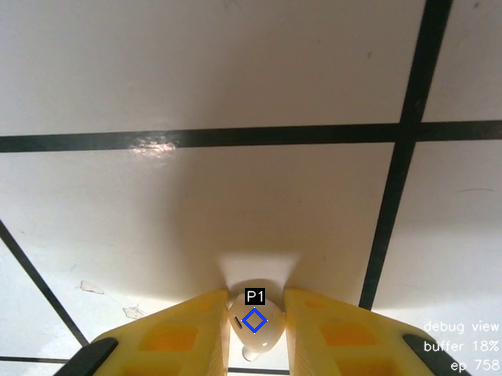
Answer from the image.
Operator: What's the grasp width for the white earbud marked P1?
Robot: 1.5 cm.
